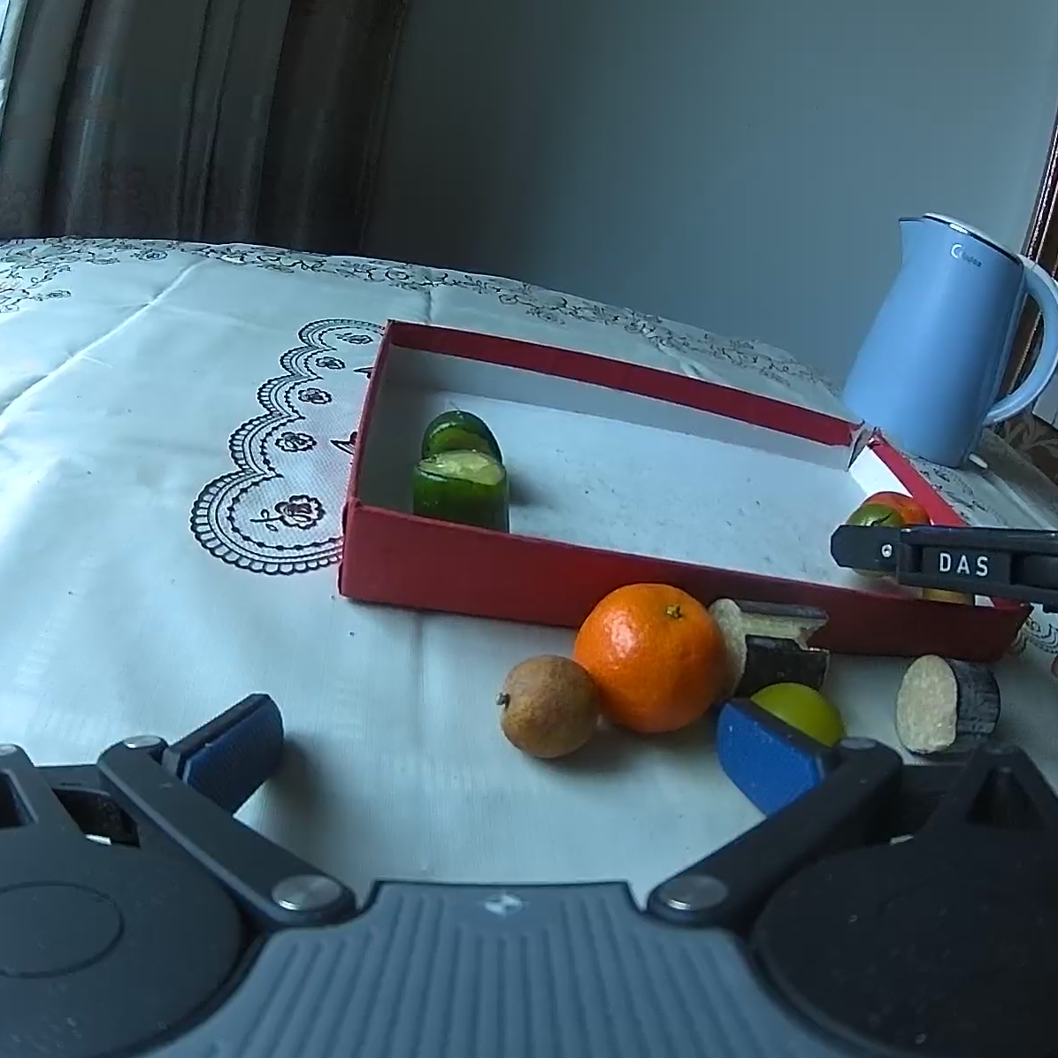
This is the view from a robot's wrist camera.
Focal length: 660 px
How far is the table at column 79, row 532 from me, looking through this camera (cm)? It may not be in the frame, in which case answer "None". The depth is 18.9 centimeters.
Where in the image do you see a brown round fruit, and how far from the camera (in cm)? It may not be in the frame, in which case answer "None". column 549, row 706, 15.6 centimeters
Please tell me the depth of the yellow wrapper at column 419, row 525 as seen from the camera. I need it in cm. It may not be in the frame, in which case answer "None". None
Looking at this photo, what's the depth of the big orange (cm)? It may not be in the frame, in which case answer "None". The big orange sits about 16.7 centimeters away.
